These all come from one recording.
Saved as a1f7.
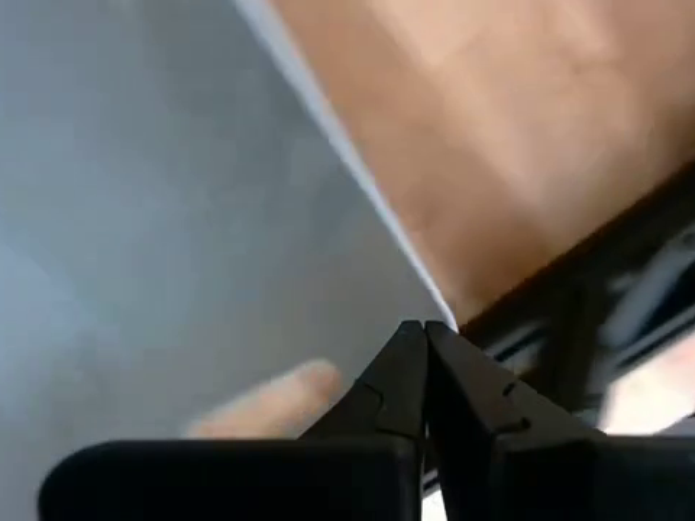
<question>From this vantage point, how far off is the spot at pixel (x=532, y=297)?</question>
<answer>20 cm.</answer>
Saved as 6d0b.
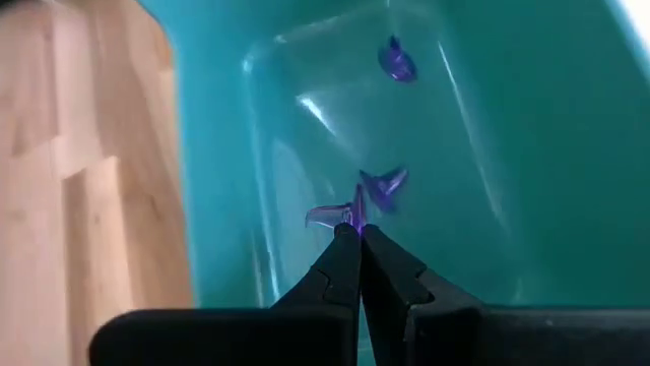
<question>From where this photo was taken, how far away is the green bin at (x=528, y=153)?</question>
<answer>14 cm.</answer>
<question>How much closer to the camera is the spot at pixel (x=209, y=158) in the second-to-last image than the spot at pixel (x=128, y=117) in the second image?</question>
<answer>7 cm.</answer>
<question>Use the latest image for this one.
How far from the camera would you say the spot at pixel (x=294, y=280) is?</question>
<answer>16 cm.</answer>
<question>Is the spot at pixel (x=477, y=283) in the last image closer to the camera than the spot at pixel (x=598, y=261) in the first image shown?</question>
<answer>Yes.</answer>
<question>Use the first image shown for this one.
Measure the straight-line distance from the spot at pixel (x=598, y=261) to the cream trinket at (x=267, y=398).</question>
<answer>16 cm.</answer>
